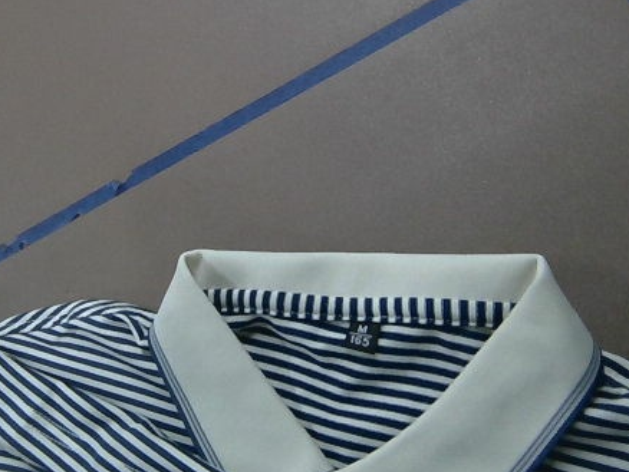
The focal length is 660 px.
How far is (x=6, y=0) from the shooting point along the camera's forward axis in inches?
16.63

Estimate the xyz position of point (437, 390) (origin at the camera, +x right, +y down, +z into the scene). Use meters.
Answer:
(0.050, 0.064, 0.282)

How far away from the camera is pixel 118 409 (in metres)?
0.312

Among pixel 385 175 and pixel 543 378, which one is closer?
pixel 543 378

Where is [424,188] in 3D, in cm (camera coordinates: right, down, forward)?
(5.0, -2.2, 30.6)

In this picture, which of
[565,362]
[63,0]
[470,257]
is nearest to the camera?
[565,362]

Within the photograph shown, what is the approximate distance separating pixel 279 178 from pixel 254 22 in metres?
0.095

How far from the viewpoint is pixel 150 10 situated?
0.382 m

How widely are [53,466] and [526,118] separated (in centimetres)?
26.7

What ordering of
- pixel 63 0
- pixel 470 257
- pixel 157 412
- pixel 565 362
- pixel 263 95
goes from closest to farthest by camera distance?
pixel 565 362, pixel 470 257, pixel 157 412, pixel 263 95, pixel 63 0

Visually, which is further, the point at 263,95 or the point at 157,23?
the point at 157,23

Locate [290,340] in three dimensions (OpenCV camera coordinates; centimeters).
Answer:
(-1.1, 4.7, 30.1)

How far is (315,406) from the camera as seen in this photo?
0.965ft

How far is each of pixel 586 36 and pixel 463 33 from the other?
0.177 feet

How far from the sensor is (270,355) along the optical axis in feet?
1.000

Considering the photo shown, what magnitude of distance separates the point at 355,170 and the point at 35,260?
0.184 m

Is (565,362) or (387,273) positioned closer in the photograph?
(565,362)

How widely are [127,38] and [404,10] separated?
164mm

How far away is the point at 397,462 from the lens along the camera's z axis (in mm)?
276

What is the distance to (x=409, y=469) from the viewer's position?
274 millimetres

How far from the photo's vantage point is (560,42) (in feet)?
1.004

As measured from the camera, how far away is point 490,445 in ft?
0.873

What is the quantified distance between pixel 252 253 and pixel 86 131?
5.29 inches
